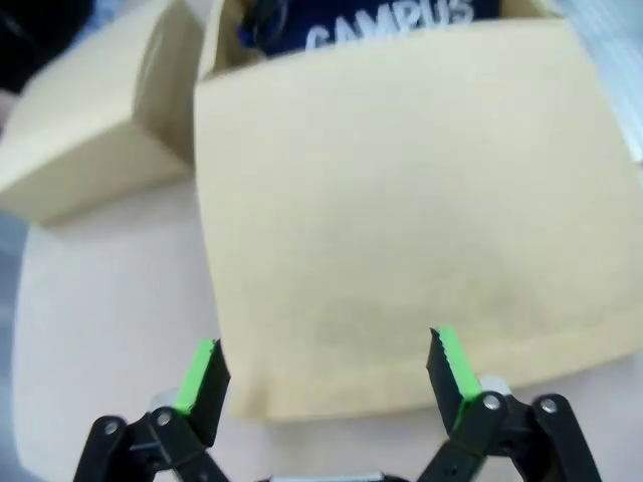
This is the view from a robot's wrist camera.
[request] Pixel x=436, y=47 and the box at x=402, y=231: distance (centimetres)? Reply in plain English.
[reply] Measured in 3D, the distance from pixel x=436, y=47 to the box at x=402, y=231 is 11cm.
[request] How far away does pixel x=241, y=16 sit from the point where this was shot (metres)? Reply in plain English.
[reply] Along the camera's viewing axis, pixel x=241, y=16 is 0.25m out.
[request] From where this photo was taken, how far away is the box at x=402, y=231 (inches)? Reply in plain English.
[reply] The range from the camera to the box at x=402, y=231 is 6in.
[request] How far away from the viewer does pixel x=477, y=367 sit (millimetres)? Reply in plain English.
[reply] Measured from the camera, pixel x=477, y=367 is 145mm away.
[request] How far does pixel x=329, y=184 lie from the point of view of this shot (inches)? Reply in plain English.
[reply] Looking through the camera, pixel x=329, y=184 is about 7in away.
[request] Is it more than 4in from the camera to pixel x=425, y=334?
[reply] Yes.
